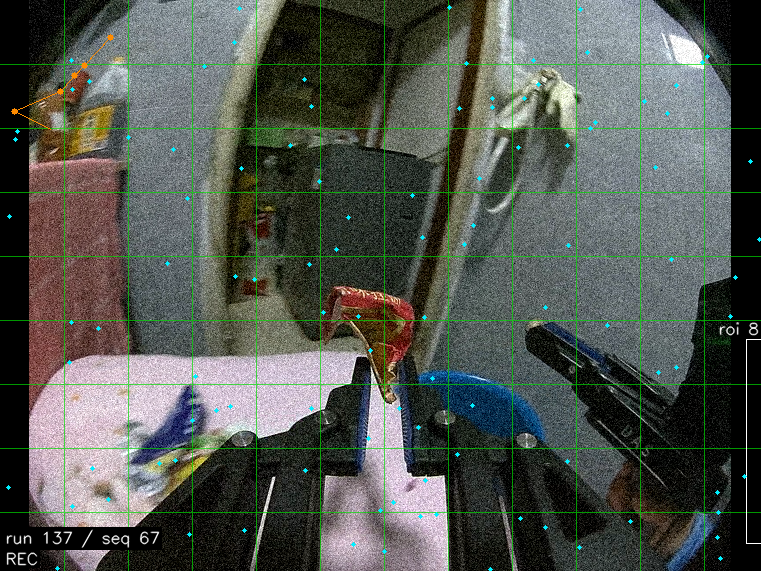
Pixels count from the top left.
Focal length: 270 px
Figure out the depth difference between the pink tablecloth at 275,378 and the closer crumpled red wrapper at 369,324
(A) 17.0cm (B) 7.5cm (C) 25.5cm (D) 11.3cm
A

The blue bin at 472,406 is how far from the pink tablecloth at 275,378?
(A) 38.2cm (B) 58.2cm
A

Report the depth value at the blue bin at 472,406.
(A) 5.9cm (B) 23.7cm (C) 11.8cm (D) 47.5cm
D

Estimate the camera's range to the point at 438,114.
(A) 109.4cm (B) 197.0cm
A

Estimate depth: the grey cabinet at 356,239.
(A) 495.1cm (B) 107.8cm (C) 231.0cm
B

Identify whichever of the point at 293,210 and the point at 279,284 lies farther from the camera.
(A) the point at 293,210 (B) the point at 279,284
B

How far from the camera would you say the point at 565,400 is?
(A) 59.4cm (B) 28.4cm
A

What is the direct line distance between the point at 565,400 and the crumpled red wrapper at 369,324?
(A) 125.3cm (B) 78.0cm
B

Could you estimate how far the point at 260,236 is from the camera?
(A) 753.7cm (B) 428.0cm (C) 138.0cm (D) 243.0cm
C

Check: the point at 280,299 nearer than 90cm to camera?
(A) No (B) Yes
A

